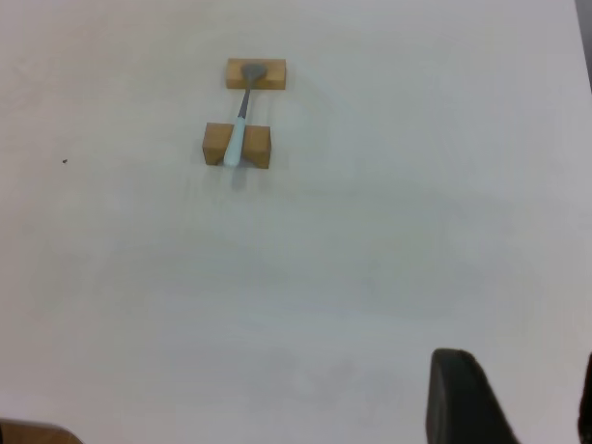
Work out whether the spot at (113, 218) or the spot at (404, 72) is the more distant one. Format: JSON -> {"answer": "spot at (404, 72)"}
which one closer to camera, the spot at (176, 394) or the spot at (75, 198)? Format: JSON -> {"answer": "spot at (176, 394)"}
Estimate the distance from the camera to the spot at (530, 430). Give it in cm. Format: JSON -> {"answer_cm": 45.3}
